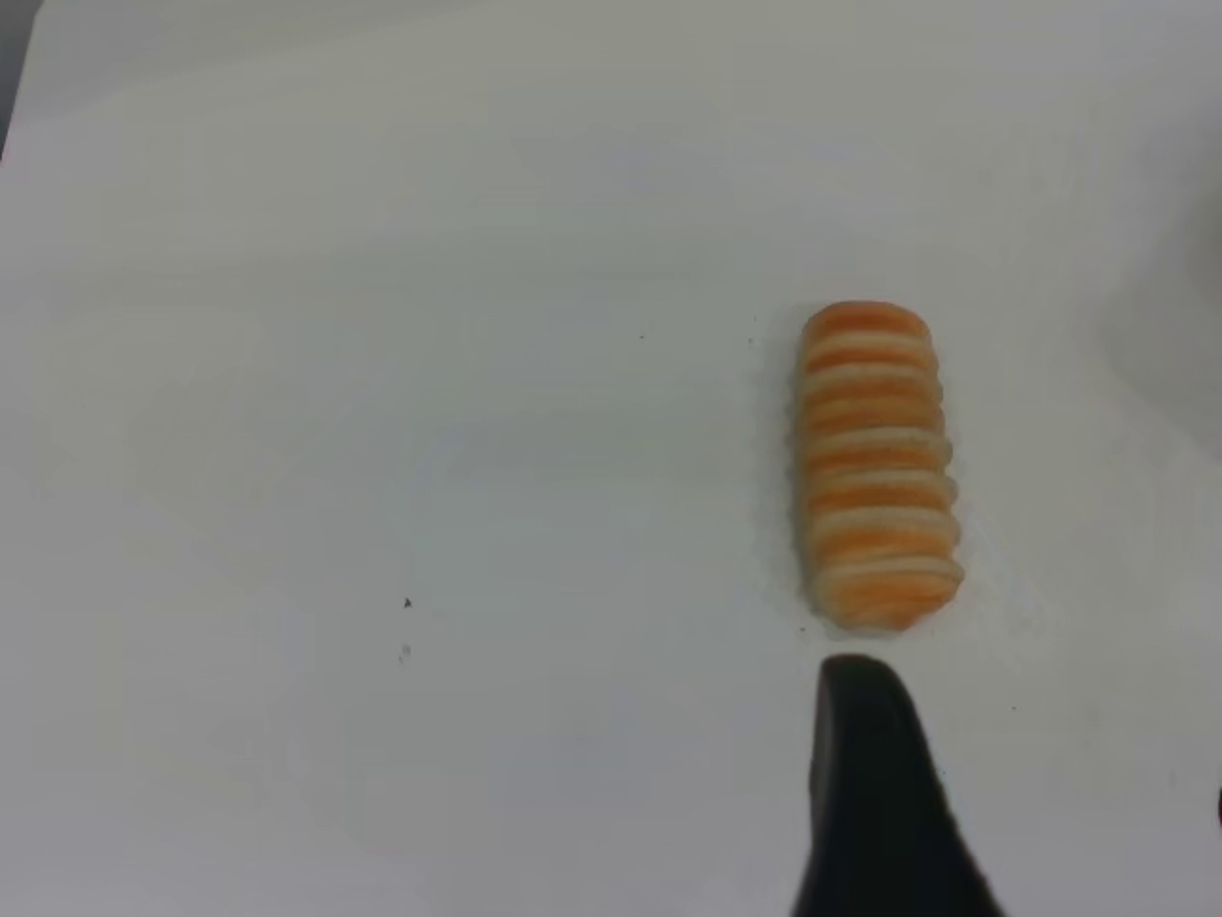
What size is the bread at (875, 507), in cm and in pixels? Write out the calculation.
Real size: about 14.4 cm
Opposite edges: (857, 302), (886, 632)
Size in pixels = sqrt((886 - 857)^2 + (632 - 302)^2) = 331 px
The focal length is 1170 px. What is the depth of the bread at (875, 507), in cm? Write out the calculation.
Depth = focal length * real size / size in pixels = 1170 * 14.4 / 331 = 50.9 cm
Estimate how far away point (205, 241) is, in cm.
56.5
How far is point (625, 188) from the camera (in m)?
0.579
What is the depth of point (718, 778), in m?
0.464
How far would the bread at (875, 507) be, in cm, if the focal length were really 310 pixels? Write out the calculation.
Depth = focal length * real size / size in pixels = 310 * 14.4 / 331 = 13.5 cm
